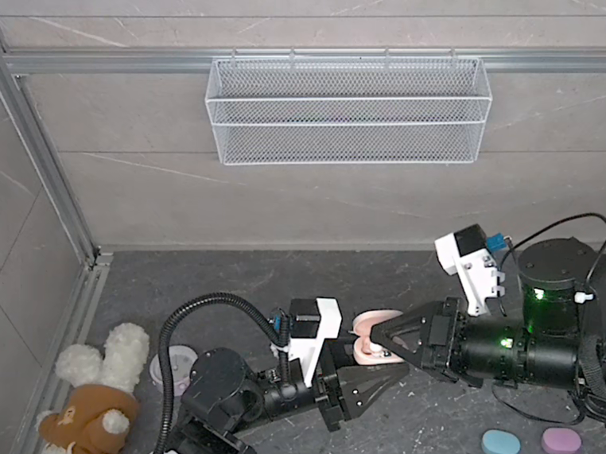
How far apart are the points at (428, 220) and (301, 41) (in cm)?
45.2
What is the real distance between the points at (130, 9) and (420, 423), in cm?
80.1
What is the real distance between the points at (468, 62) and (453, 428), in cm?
59.4
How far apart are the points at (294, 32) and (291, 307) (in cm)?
54.8
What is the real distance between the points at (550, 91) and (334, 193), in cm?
43.3
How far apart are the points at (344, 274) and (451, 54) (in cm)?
46.5
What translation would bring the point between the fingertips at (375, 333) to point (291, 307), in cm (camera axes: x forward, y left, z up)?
-0.5, 8.4, 2.6
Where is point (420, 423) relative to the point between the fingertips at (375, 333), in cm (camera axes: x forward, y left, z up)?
39.0, -10.0, -17.4
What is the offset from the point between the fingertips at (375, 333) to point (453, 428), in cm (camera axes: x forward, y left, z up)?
38.5, -15.5, -18.1
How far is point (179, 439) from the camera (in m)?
0.598
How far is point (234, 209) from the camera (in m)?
1.194
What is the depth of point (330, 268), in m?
1.201
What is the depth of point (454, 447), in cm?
94.3
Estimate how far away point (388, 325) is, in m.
0.565
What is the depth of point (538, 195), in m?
1.164
